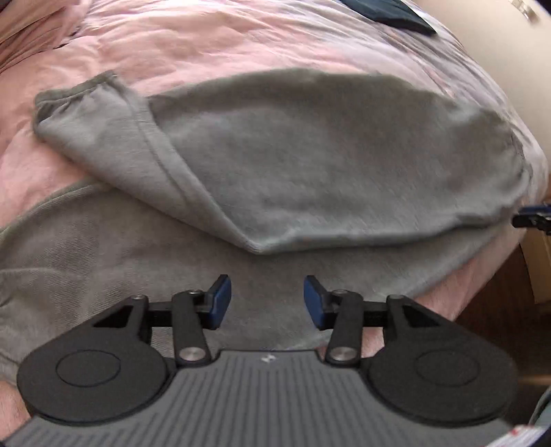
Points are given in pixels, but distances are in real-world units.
Q1. what is distance between the spot at pixel (363, 33) and the spot at pixel (422, 240)
Roughly is fine.
A1. 468 millimeters

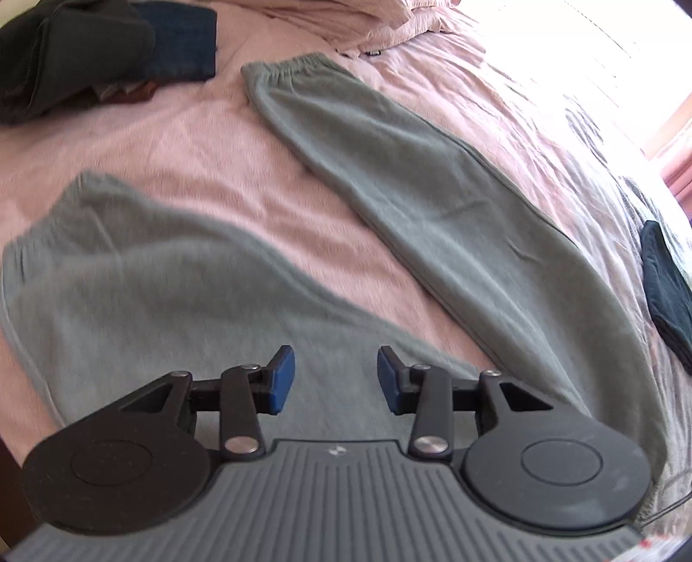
Q2. what is distance between the spot at pixel (329, 306) and the spot at pixel (146, 406)
Roughly is fine.
A2. 172 millimeters

